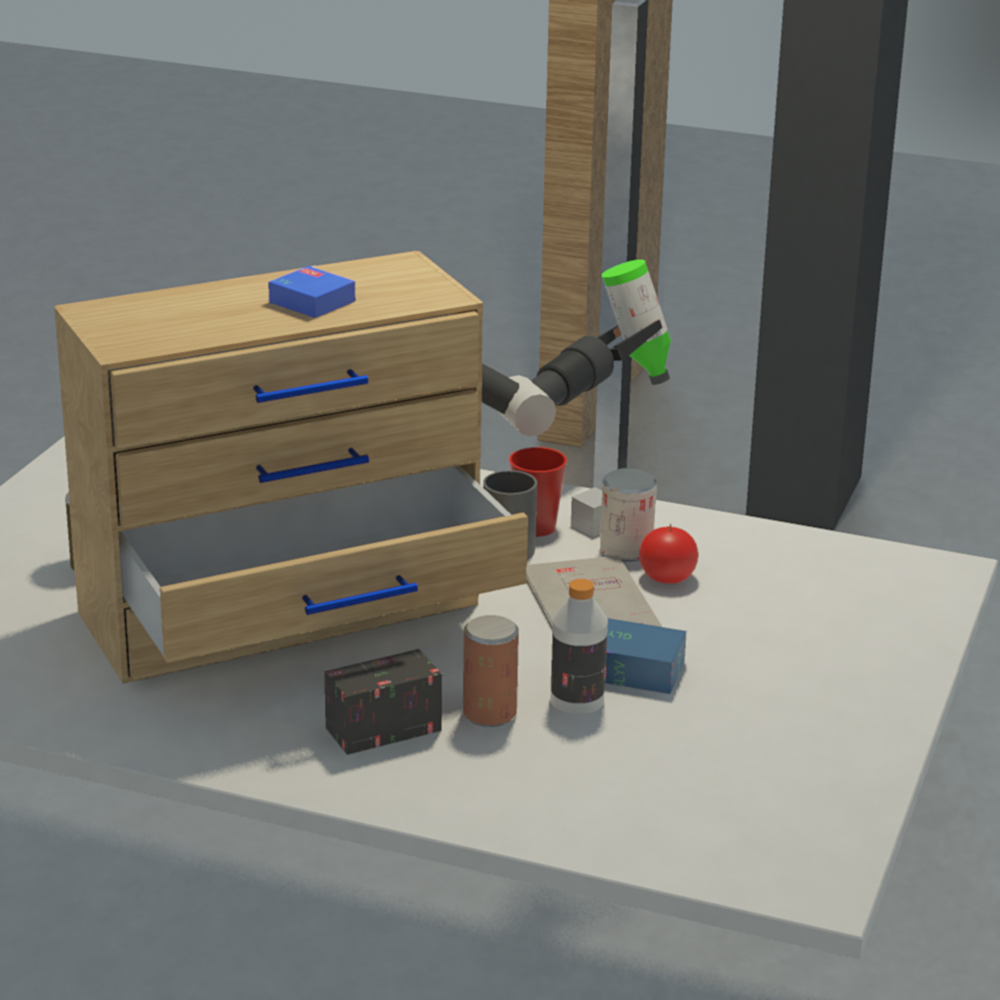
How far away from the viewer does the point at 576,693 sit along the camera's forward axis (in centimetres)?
274.9

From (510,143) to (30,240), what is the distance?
165.1 cm

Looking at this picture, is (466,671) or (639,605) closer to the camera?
(466,671)

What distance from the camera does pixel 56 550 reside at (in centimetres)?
311.5

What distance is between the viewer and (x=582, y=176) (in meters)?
4.94

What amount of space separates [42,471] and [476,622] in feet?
3.00

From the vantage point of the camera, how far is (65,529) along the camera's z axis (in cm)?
317.1

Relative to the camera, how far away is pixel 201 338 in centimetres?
269.0

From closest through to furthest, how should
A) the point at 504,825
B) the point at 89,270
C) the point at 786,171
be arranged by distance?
1. the point at 504,825
2. the point at 786,171
3. the point at 89,270

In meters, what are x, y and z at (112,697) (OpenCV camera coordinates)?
(-0.474, 0.242, 2.779)

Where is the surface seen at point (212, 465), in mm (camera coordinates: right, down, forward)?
(-345, -41, 2721)

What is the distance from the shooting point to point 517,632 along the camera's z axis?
8.857 ft

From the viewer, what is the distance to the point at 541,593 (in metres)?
3.00

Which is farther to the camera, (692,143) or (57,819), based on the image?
(692,143)

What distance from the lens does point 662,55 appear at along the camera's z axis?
5.31m

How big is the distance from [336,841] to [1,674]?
1124 millimetres

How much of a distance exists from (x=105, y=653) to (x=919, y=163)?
479.3 cm
